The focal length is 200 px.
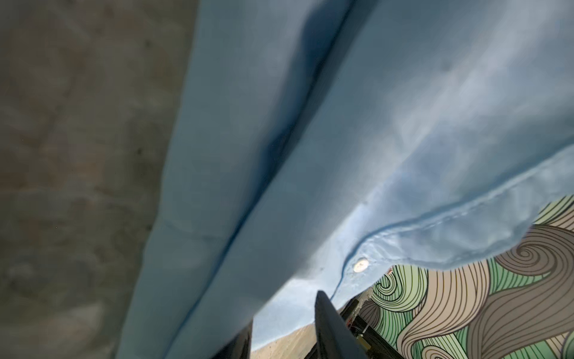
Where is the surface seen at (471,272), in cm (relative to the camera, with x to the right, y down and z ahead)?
(48.1, 20.8, 50.9)

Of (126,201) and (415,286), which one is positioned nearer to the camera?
(126,201)

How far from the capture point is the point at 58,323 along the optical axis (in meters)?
0.049

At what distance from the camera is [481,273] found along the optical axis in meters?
0.496

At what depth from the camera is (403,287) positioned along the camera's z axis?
63.0 cm

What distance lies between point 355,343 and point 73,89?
0.092m

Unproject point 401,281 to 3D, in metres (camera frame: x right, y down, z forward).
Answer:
(0.374, 0.288, 0.633)

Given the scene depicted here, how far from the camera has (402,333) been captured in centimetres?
66.1

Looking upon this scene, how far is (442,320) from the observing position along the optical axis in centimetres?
57.3

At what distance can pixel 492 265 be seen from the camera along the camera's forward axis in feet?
1.577

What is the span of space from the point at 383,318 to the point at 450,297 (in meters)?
0.233

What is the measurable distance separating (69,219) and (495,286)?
74.8 centimetres

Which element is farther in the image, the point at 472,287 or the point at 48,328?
the point at 472,287

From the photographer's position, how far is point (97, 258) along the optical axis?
4.9cm

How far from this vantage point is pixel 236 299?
0.070 m

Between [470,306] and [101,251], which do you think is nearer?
[101,251]

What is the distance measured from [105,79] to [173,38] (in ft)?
0.050
